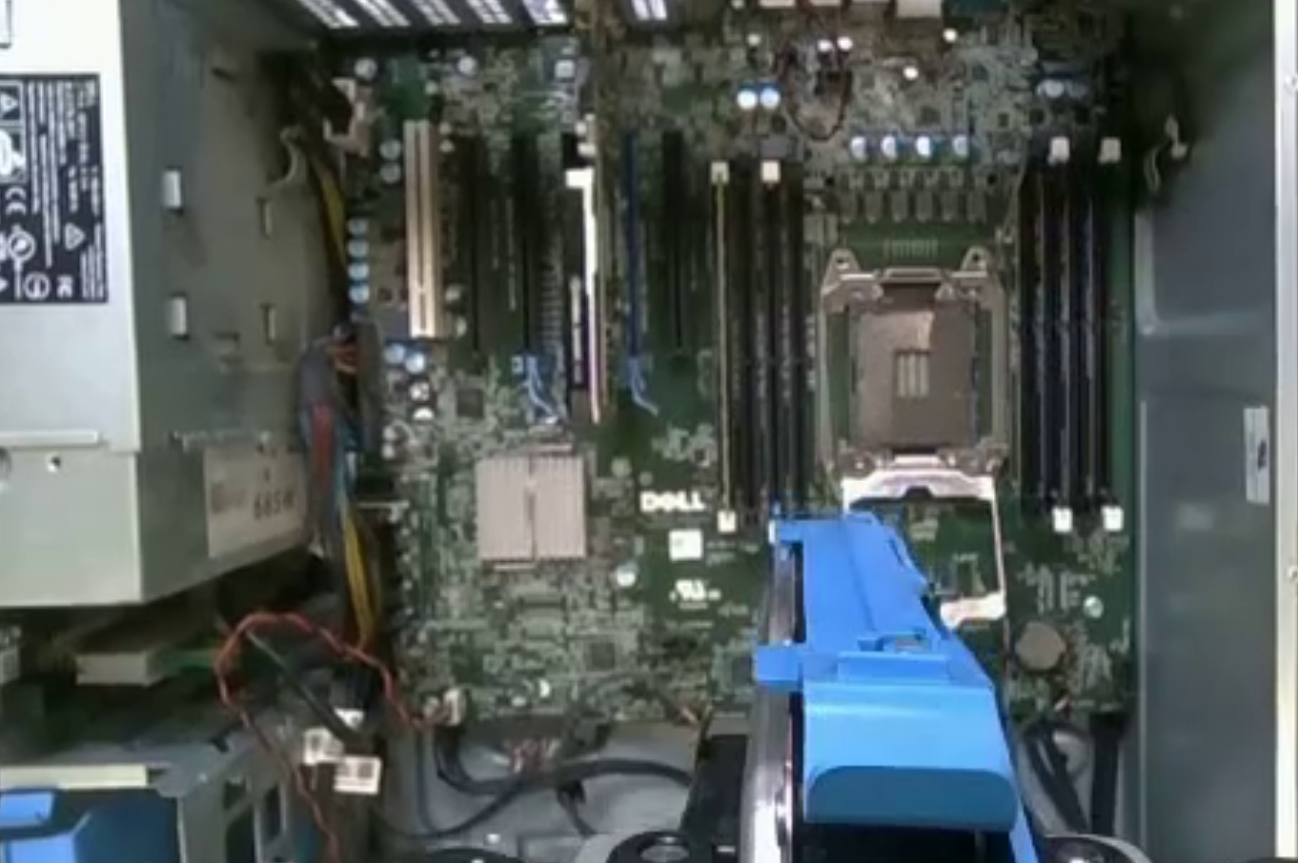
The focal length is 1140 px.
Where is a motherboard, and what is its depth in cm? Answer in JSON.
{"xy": [696, 287], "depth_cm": 46.4}
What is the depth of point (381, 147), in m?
0.461
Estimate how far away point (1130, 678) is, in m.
0.479
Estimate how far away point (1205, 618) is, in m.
0.403
